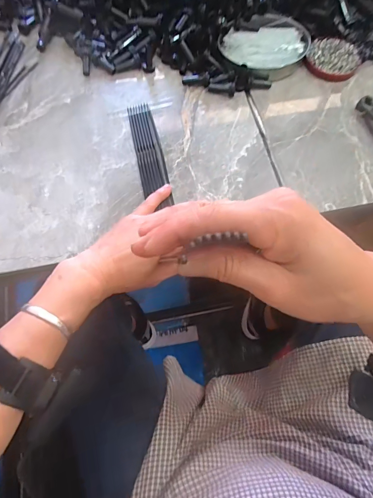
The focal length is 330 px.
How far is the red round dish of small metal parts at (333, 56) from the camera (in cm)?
49.3
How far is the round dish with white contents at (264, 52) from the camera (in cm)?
48.3
